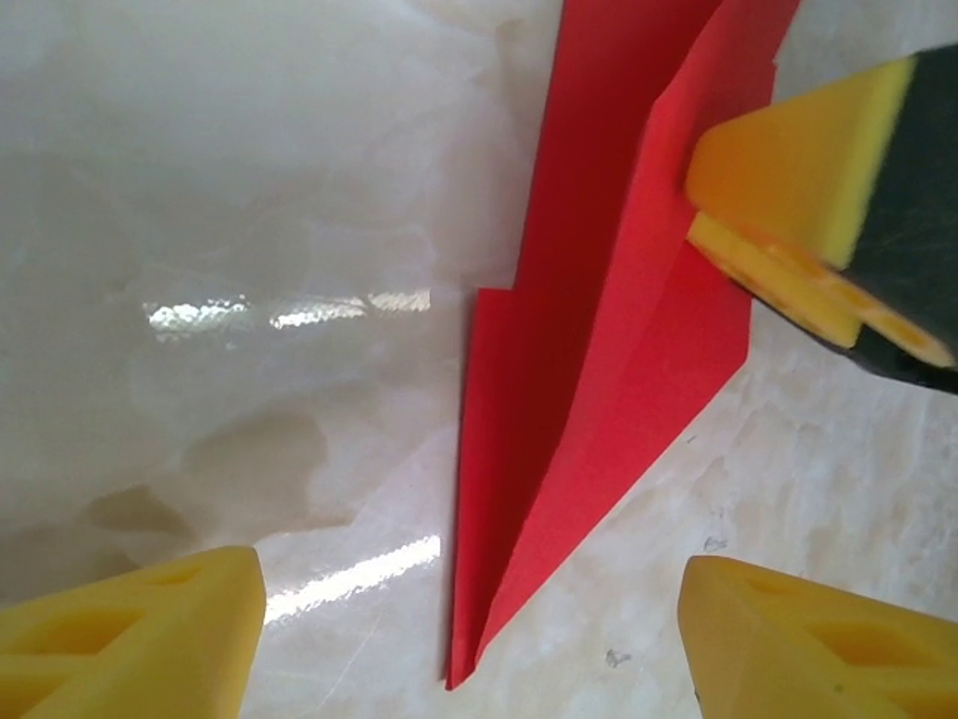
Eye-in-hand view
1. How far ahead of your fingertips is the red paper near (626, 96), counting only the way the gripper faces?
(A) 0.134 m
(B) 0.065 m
(B) 0.065 m
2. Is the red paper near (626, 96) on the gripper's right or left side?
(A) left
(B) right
(B) right
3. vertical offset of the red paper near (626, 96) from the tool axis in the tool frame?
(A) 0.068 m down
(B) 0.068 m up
(B) 0.068 m up
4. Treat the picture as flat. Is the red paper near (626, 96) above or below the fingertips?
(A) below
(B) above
(B) above
